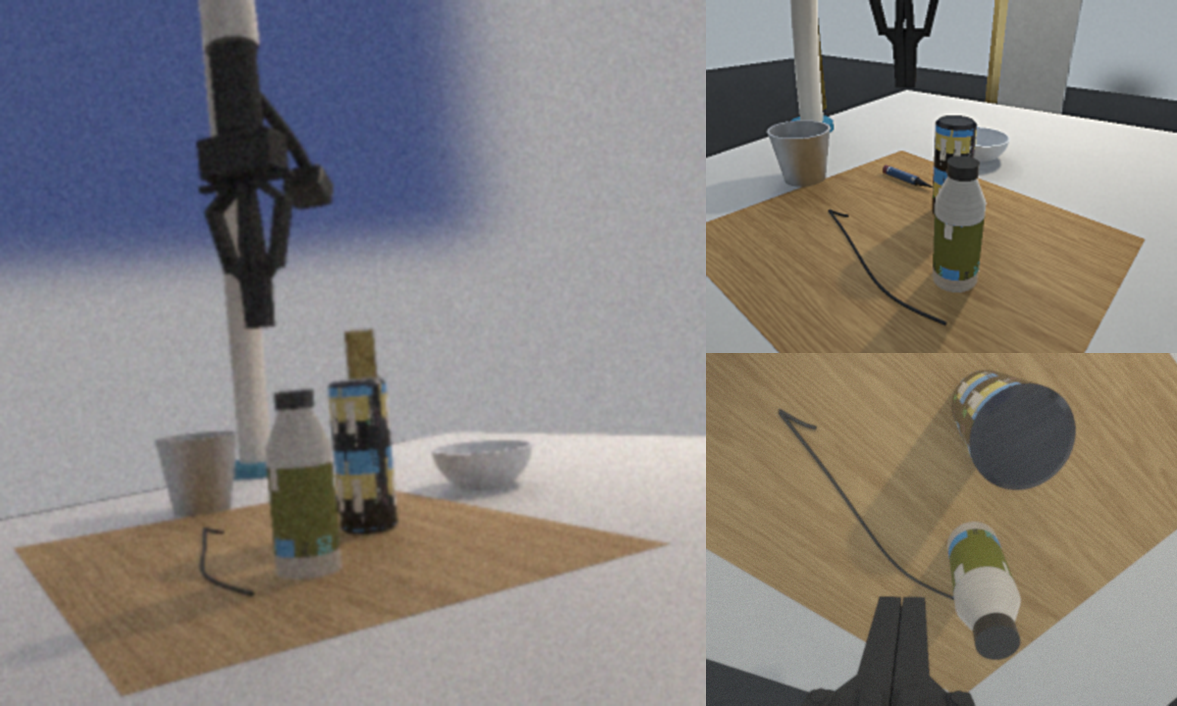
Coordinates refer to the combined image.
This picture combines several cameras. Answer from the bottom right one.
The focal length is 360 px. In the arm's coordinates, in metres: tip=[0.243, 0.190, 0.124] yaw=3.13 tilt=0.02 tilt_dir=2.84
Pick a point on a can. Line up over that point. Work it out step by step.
Can: at (1013, 429)
Going straight down, the gripper lands at: (912, 476)
Gap right in the image ≈ 0.051 m
Gap up in the image ≈ 0.069 m
Image right, in the arm's axes = (cos(yaw), sin(yaw)) = (cos(3.13), sin(3.13)) = (-1.000, 0.012)
Image up, in the arm's axes = (-sin(yaw), cos(yaw)) = (-0.012, -1.000)
Move = gap right × image right + gap up × image up = 0.051 × (-1.000, 0.012) + 0.069 × (-0.012, -1.000) = (-0.052, -0.068) m
Target = tip + move = (0.243, 0.190) + (-0.052, -0.068) = (0.191, 0.122) m
Length of the move = √((-0.052)² + (-0.068)²) = 0.086 m
Lined up before the move (within 0.02 m)? 0.086 ≥ 0.02, so no
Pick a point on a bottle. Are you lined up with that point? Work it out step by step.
Bottle: at (984, 589)
Going straight down, the gripper lands at: (912, 476)
Gap right in the image ≈ 0.053 m
Gap up in the image ≈ -0.049 m
Image right, in the arm's axes = (cos(yaw), sin(yaw)) = (cos(3.13), sin(3.13)) = (-1.000, 0.012)
Image up, in the arm's axes = (-sin(yaw), cos(yaw)) = (-0.012, -1.000)
Move = gap right × image right + gap up × image up = 0.053 × (-1.000, 0.012) + (-0.049) × (-0.012, -1.000) = (-0.052, 0.050) m
Target = tip + move = (0.243, 0.190) + (-0.052, 0.050) = (0.191, 0.240) m
Length of the move = √((-0.052)² + 0.050²) = 0.072 m
Lined up (within 0.02 m)? 0.072 ≥ 0.02, so no
